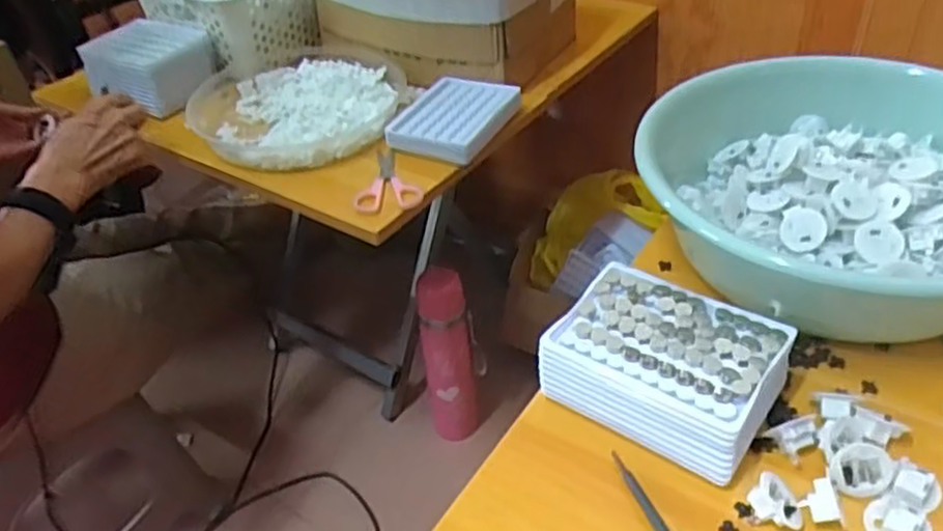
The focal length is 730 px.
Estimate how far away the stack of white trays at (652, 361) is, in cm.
47.3
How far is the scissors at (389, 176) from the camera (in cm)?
71.6
